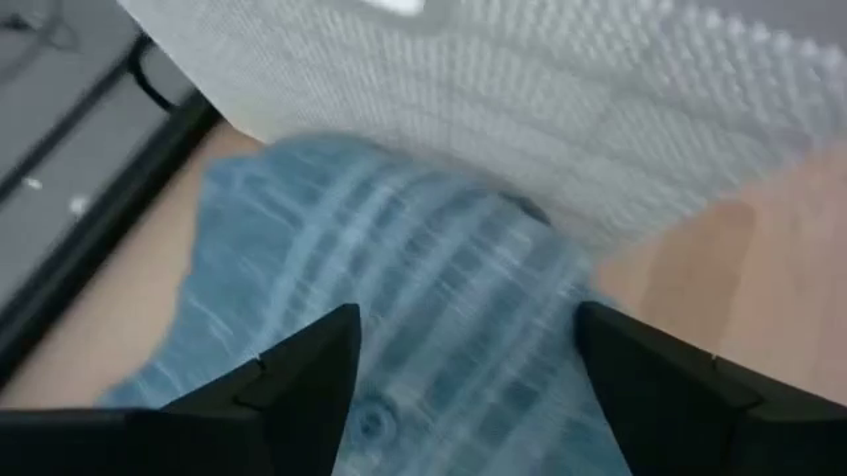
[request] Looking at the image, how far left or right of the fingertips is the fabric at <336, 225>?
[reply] 3.7cm left.
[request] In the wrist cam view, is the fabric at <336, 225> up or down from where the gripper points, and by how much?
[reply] 1.7cm up.
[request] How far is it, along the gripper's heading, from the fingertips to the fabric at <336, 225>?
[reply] 2.3cm.
